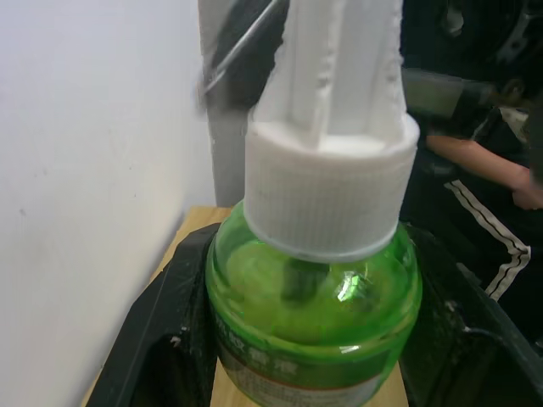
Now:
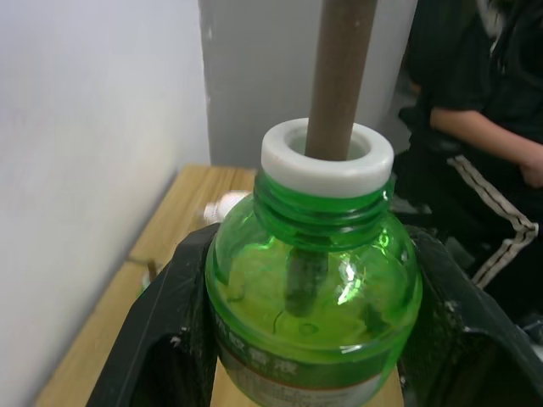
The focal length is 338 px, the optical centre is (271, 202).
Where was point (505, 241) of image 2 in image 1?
[502, 266]
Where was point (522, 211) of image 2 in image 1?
[515, 234]
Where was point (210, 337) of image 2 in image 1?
on the gripper
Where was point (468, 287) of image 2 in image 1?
on the gripper
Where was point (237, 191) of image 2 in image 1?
hidden
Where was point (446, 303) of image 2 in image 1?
on the gripper
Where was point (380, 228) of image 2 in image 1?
on the gripper
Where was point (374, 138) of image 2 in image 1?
moved
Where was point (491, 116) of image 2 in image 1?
[484, 143]
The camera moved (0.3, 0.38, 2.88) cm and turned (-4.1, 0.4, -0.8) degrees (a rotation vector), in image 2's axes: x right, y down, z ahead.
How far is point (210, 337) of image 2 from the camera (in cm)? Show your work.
Match in image 1: it moves with the camera, so can't triangulate
Estimated depth ≈ 7.1 cm
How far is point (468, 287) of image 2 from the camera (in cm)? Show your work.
Match in image 1: it moves with the camera, so can't triangulate
Estimated depth ≈ 6.4 cm
